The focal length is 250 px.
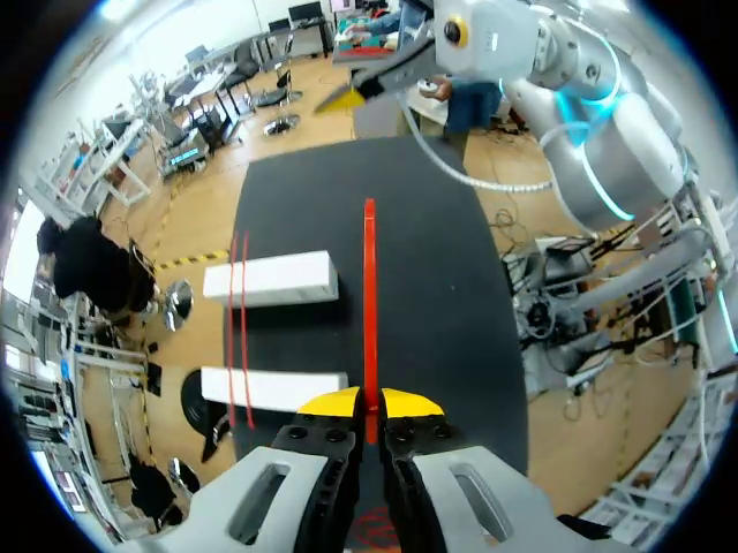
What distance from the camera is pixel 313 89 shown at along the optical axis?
7.198ft

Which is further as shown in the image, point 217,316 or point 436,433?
point 217,316

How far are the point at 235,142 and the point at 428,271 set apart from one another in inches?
98.92

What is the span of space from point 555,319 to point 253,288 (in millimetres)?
1361

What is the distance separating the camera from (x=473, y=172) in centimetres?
163.5

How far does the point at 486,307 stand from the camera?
515 millimetres

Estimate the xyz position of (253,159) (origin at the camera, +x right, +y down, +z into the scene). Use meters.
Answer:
(-1.081, -1.117, 1.772)

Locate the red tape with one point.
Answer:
(369, 289)

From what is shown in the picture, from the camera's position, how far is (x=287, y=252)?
22.37 inches

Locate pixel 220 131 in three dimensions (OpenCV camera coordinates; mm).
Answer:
(-1672, -1667, 1871)

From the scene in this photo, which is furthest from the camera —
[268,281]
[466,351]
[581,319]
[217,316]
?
[217,316]

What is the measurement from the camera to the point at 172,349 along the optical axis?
123.6 cm

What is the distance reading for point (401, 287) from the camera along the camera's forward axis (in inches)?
21.04

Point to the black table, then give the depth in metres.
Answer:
(461,289), 0.530 metres

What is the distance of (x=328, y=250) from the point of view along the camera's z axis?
22.33 inches

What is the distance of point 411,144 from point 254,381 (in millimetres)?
771

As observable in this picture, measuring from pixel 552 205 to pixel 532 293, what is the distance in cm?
108.8

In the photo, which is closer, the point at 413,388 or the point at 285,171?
the point at 413,388

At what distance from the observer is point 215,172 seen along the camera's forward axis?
175.5 cm
